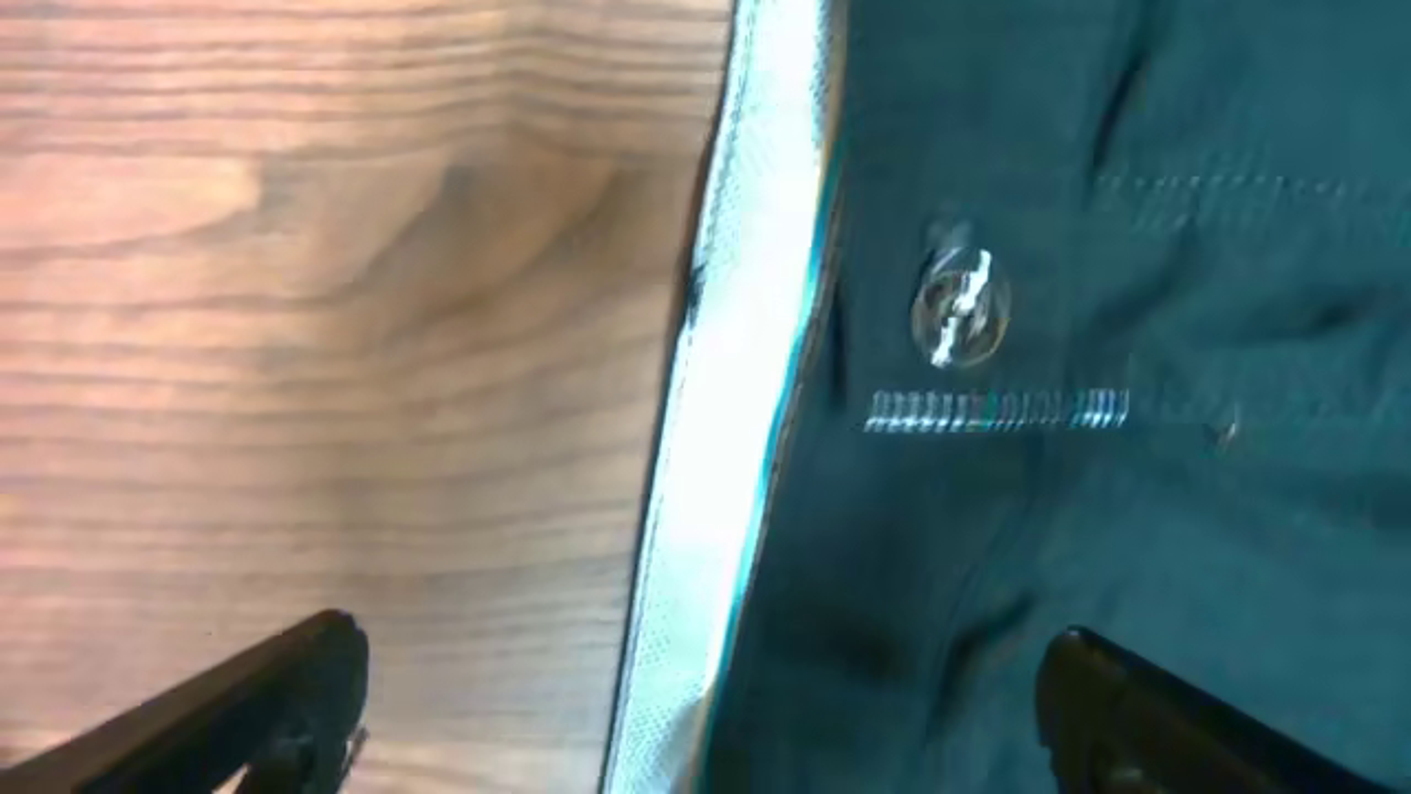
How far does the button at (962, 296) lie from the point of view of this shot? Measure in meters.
0.135m
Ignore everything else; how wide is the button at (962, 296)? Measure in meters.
0.018m
